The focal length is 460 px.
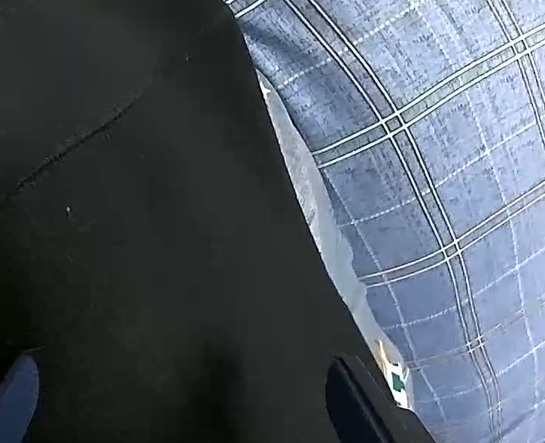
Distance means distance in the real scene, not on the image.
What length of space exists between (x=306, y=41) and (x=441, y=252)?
0.256m

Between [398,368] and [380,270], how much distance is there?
0.115m

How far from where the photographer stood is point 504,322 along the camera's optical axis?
532mm

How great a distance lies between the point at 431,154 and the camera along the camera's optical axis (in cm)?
41.9

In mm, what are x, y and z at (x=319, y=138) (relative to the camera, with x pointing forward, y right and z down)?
(416, 44, -75)

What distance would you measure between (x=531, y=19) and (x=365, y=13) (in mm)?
177

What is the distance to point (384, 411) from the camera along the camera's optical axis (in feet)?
0.320

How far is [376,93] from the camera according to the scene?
1.272 feet

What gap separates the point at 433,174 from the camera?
0.429 m

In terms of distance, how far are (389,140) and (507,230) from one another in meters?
0.184

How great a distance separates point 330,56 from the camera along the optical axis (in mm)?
371

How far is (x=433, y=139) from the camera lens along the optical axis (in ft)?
1.353

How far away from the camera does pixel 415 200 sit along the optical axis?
44.2 cm

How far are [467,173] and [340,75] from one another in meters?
0.162

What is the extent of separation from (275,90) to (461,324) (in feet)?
1.156

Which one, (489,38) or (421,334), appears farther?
(421,334)

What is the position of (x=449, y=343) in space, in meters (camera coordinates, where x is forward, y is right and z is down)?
(0.539, 0.226, 0.146)

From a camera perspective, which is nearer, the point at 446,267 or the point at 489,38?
the point at 489,38

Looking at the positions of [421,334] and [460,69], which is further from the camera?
[421,334]

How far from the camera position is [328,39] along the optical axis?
0.364 metres

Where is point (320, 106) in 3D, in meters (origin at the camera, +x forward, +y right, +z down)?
(0.399, 0.044, -0.100)
